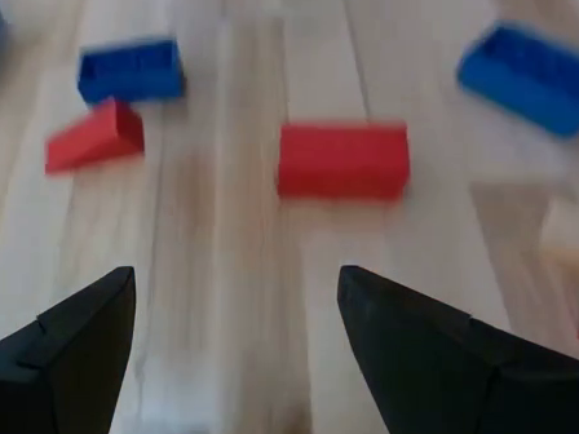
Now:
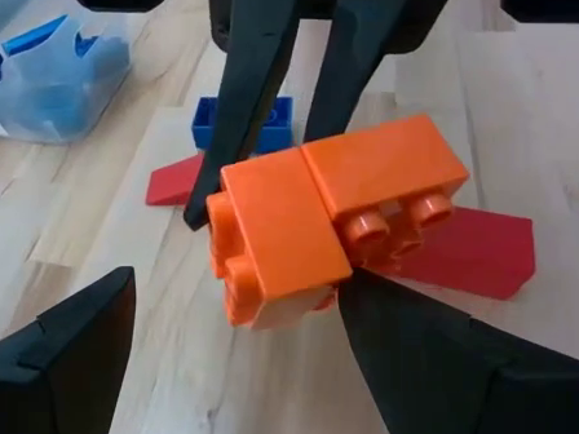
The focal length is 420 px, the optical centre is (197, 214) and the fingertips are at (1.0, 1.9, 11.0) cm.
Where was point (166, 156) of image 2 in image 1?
[57, 119]
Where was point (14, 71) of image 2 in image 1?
out of view
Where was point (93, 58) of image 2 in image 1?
out of view
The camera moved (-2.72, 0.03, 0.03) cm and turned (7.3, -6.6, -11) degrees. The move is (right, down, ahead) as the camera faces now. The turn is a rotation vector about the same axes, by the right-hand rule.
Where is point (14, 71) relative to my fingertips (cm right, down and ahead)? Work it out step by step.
In image 1: out of view, so can't triangulate
Depth by eye ≈ 26.8 cm
Right of the camera = (x − centre x) × depth ÷ focal length = (14 − 197) × 26.8 ÷ 420 = -11.7 cm
Down from the camera = (y − centre y) × depth ÷ focal length = (71 − 214) × 26.8 ÷ 420 = -9.1 cm
Offset = (right, down, depth) − fingertips = (-11.7, -9.1, 26.8) − (1.0, 1.9, 11.0) = (-12.7, -11.0, 15.8) cm
Between the fingers? no
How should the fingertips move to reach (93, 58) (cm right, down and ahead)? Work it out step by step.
In image 1: out of view, so can't triangulate
Depth by eye ≈ 30.6 cm
Right of the camera = (x − centre x) × depth ÷ focal length = (93 − 197) × 30.6 ÷ 420 = -7.6 cm
Down from the camera = (y − centre y) × depth ÷ focal length = (58 − 214) × 30.6 ÷ 420 = -11.4 cm
Offset = (right, down, depth) − fingertips = (-7.6, -11.4, 30.6) − (1.0, 1.9, 11.0) = (-8.6, -13.3, 19.6) cm
Between the fingers? no
